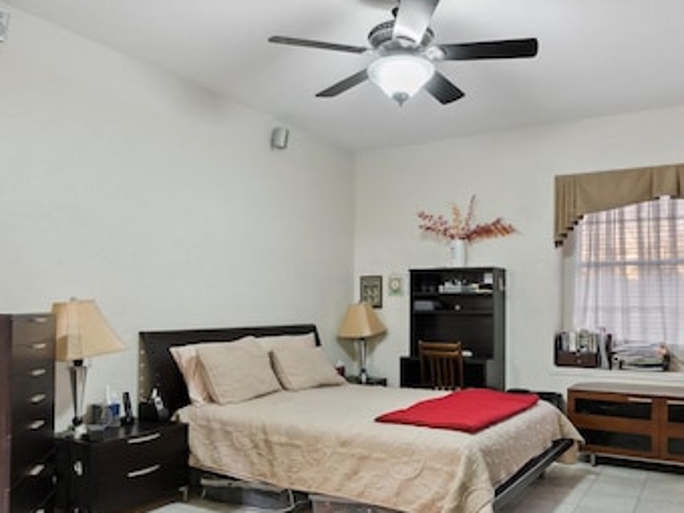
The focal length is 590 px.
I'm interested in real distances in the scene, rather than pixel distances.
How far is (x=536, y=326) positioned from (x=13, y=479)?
13.7ft

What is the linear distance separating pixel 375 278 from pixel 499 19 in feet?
10.5

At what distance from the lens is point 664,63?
3880 millimetres

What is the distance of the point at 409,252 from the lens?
5984 mm

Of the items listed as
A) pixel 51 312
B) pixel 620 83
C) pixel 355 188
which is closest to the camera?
pixel 51 312

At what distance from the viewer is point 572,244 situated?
524 cm

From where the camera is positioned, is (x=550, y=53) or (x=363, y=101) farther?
(x=363, y=101)

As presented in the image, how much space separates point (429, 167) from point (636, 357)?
2622 millimetres

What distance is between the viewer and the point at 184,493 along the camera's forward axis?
373cm

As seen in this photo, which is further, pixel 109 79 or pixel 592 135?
pixel 592 135

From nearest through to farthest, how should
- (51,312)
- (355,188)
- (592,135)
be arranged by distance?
(51,312) < (592,135) < (355,188)

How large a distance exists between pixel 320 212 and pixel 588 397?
2983 millimetres

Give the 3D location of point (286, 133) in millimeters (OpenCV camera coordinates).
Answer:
(-460, -1047, 5253)

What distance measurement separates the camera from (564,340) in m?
5.08

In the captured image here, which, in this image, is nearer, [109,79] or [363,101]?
[109,79]

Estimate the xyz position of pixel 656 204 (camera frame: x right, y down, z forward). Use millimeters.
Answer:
(2678, -437, 4863)

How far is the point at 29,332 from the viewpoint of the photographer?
113 inches

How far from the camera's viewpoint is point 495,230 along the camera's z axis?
18.0ft

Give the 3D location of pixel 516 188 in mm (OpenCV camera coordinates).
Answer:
(1621, -621, 5400)

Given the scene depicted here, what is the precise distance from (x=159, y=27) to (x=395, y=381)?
3785 mm

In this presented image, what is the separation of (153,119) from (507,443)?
3.17 m

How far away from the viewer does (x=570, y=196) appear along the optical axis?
5.07 meters

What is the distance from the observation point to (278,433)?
3434 millimetres
